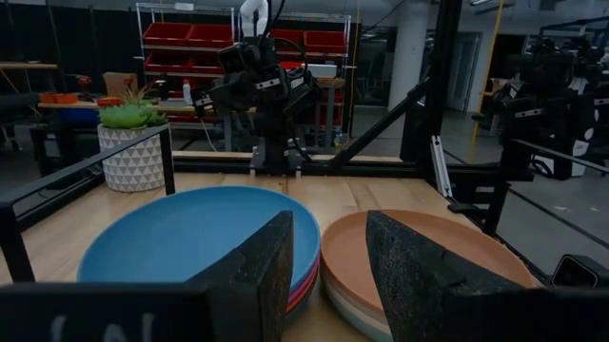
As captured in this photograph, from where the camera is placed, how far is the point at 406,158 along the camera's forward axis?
2.724 ft

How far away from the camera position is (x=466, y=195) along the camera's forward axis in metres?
0.741

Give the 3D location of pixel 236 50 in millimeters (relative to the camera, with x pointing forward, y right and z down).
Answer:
(545, -125, -219)

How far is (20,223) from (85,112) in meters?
2.939

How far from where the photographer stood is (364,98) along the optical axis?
4.780m

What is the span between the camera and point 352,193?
649 mm

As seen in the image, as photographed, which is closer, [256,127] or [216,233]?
[216,233]

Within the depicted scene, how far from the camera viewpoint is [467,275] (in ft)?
0.203

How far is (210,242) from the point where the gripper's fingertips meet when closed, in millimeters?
258

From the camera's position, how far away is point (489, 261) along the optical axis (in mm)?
341

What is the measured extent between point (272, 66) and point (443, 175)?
0.425 metres

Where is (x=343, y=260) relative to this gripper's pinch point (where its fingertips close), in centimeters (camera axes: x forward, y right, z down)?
(23.0, 3.1, 7.7)

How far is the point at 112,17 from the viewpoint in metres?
3.846

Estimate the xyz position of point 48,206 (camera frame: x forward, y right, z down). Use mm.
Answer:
(513, -436, 55)

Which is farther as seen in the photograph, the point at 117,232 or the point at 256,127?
the point at 256,127

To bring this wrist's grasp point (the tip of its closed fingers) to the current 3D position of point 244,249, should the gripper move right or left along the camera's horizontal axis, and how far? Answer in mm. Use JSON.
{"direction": "left", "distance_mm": 26}

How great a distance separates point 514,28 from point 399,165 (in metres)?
5.167

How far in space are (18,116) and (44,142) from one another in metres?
0.697

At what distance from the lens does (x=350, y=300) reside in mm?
257

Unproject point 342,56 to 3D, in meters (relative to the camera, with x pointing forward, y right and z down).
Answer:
(3.813, 0.438, -1.460)

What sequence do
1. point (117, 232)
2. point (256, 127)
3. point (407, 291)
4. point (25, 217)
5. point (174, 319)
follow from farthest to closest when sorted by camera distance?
point (256, 127), point (25, 217), point (117, 232), point (407, 291), point (174, 319)

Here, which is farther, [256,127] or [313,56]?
[313,56]

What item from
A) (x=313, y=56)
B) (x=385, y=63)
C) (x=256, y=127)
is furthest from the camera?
(x=385, y=63)

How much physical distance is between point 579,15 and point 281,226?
6100mm

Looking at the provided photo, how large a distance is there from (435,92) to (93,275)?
0.687 metres

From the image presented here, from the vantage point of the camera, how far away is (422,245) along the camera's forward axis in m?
0.077

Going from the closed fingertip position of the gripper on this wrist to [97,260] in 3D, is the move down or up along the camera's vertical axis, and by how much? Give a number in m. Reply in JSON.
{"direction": "down", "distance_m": 0.054}
